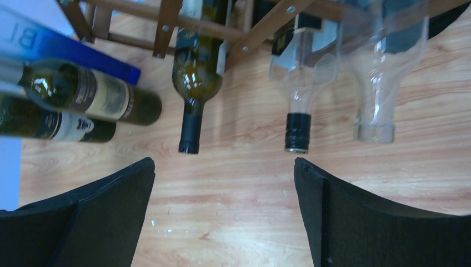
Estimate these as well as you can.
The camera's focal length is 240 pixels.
### If the wrist camera rolled 180 degrees about its lens axis, on which side of the dark cap near [298, 119] would the wine bottle near [68, 87] appear, left or right?
Options: left | right
right

### To stack the wine bottle near [68, 87] on top of the dark cap near [298, 119], which way across the picture must the wine bottle near [68, 87] be moved, left or right?
Options: left | right
right

### Which of the gripper's sides, left or right, faces the dark bottle near [28, 122] from the wrist camera's view?
Options: left | right
left

